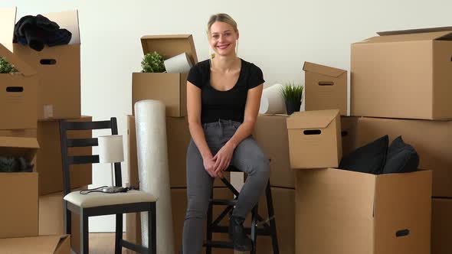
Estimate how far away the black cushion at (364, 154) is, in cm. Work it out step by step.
Endpoints: (341, 159), (386, 159)
Real size ≈ 19.6 cm
Apparent size = 386 − 341 = 45 px
Focal length ≈ 710 px
Depth = focal length × real size / apparent size = 710 × 19.6 / 45 = 309.2 cm
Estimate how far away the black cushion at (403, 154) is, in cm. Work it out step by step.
Endpoints: (399, 135), (399, 173)
Real size ≈ 15.4 cm
Apparent size = 173 − 135 = 38 px
Depth = focal length × real size / apparent size = 710 × 15.4 / 38 = 287.7 cm
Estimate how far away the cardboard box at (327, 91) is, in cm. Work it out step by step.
Endpoints: (310, 62), (310, 110)
Real size ≈ 24.7 cm
Apparent size = 110 − 62 = 48 px
Depth = focal length × real size / apparent size = 710 × 24.7 / 48 = 365.4 cm
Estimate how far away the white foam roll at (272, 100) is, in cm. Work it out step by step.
Endpoints: (275, 83), (275, 114)
Real size ≈ 15.9 cm
Apparent size = 114 − 83 = 31 px
Depth = focal length × real size / apparent size = 710 × 15.9 / 31 = 364.2 cm
